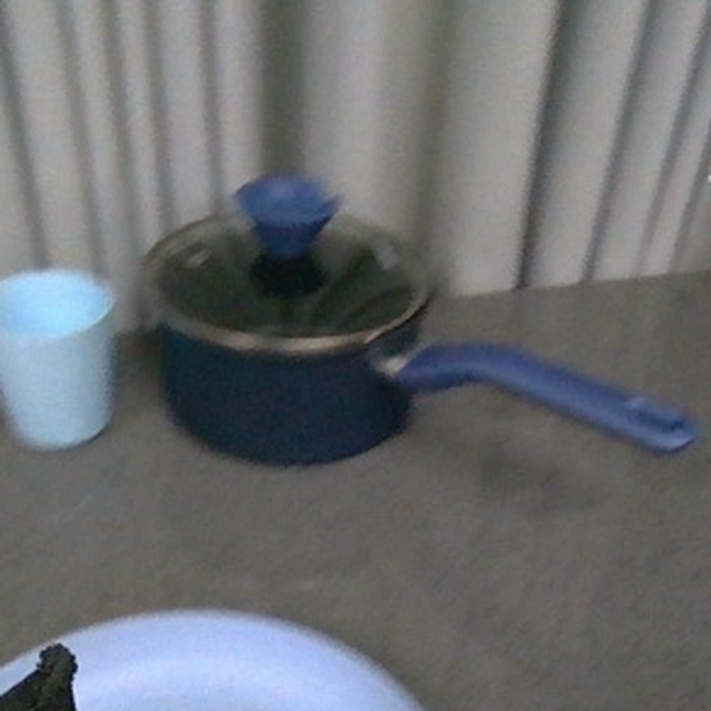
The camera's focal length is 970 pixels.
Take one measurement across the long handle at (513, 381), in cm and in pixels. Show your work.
Actual size ≈ 16.2 cm
Endpoints: (402, 354), (695, 426)
Apparent size = sqrt((695 - 402)^2 + (426 - 354)^2) = 302 px
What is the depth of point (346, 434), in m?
0.562
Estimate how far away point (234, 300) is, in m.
0.538
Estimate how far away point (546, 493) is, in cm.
56.5
